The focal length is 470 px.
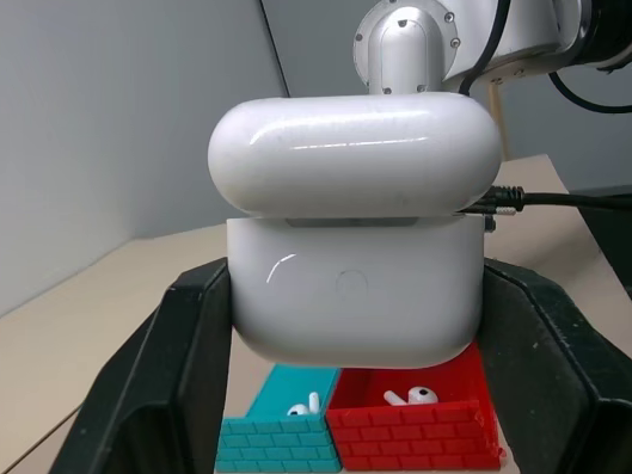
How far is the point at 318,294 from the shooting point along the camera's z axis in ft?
0.288

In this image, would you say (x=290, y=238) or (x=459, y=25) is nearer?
(x=290, y=238)

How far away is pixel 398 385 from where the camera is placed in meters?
0.262

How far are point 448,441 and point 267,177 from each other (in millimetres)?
168

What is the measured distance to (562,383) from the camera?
0.208 feet

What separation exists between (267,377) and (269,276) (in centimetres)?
24.3

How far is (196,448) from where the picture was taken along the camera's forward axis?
6.5cm

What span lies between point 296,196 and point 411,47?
0.653ft

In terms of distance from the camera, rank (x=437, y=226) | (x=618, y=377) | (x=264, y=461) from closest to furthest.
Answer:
(x=618, y=377)
(x=437, y=226)
(x=264, y=461)

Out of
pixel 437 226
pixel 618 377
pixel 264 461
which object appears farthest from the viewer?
pixel 264 461

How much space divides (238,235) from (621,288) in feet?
1.004

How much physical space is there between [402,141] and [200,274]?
0.044 metres

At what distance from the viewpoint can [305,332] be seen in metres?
0.089

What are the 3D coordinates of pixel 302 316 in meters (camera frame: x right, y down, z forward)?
(-0.003, 0.015, 0.088)

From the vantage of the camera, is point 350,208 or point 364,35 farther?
point 364,35

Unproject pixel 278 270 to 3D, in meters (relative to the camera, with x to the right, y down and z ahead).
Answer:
(-0.007, 0.006, 0.088)

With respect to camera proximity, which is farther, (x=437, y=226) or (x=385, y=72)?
(x=385, y=72)

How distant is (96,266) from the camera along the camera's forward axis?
2.667 feet

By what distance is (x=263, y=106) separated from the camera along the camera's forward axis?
80mm

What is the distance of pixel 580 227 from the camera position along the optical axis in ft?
1.372

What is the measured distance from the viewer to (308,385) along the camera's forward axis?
0.289m

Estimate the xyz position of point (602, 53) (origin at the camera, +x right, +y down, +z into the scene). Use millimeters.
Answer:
(166, -107, 275)
